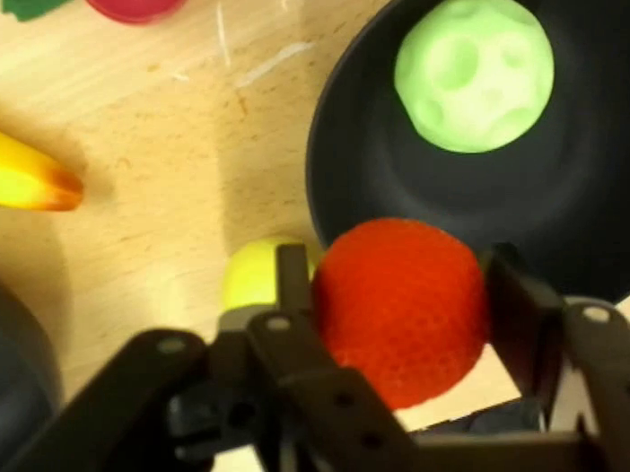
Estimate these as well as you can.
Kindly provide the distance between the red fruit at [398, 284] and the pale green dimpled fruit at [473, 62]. 14.4 cm.
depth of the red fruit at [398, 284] 14.6 cm.
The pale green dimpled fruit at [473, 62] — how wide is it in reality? 6.1 cm.
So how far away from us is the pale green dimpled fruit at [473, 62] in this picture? 25.4 cm.
